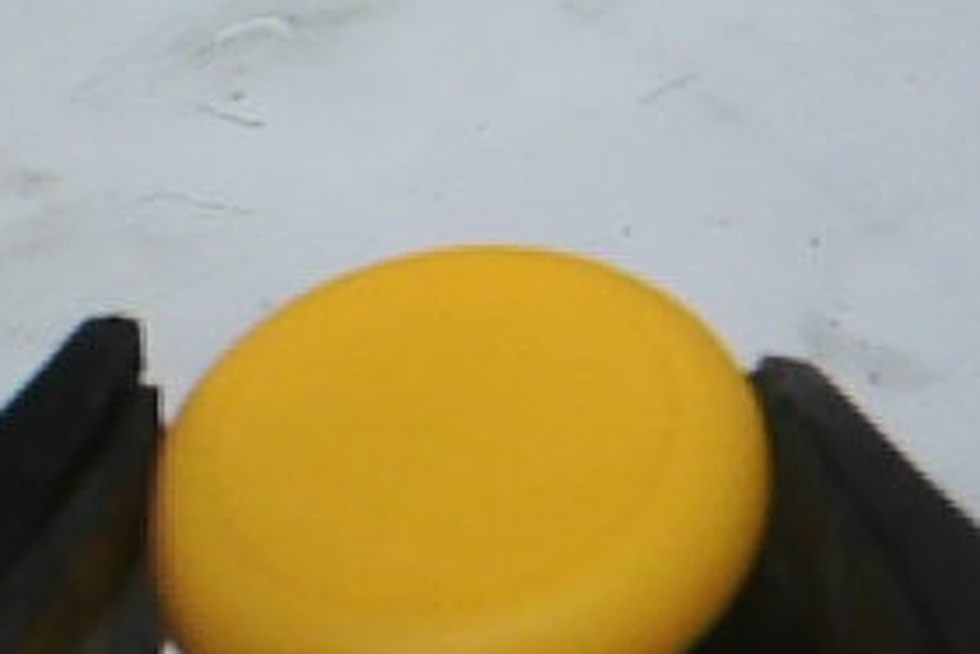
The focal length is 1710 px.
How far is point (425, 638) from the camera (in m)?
0.09
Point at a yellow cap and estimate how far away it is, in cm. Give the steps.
Position in the image: (456, 505)
Edges: (155, 498), (764, 498)
Size in pixels = 764 - 155 = 609 px
Actual size ≈ 3.6 cm
Distance from the camera = focal length · actual size / size in pixels = 1710 · 3.6 / 609 = 10.1 cm
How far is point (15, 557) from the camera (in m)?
0.09
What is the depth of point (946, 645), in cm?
7.9
